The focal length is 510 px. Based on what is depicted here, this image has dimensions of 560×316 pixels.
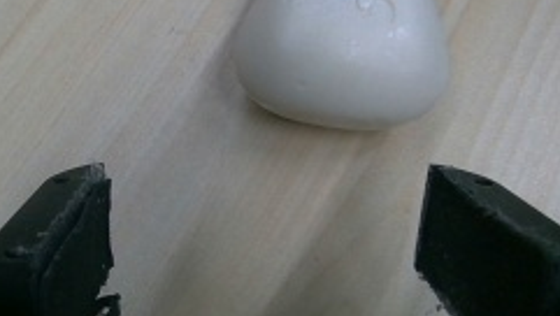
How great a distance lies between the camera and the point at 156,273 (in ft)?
0.421

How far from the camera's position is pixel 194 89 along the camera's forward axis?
0.144 meters

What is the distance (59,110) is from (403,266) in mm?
104

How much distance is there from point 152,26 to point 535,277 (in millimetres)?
120

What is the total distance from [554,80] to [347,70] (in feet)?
0.232

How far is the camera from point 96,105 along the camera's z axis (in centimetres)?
14.1

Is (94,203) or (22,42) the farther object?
(22,42)

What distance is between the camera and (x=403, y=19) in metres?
0.119

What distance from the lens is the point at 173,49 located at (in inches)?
5.79

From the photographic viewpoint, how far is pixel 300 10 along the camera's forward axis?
11.7cm

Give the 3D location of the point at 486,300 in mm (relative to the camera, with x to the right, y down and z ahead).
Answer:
(32, 22, 82)

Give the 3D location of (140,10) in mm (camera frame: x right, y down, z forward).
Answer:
(-43, -45, 150)

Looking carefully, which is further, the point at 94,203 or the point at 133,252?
the point at 133,252

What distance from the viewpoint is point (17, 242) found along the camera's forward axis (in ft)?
0.217

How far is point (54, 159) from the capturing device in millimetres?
135

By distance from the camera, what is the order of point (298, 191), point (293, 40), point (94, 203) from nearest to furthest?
point (94, 203) < point (293, 40) < point (298, 191)

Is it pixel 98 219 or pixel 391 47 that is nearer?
pixel 98 219

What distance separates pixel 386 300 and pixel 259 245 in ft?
0.115

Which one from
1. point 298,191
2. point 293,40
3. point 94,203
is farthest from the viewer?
point 298,191

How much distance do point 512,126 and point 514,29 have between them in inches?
1.21

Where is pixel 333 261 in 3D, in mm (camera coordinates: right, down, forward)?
(13, 27, 132)

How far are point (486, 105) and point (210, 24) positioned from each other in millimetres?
82

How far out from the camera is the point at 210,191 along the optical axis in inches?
5.33
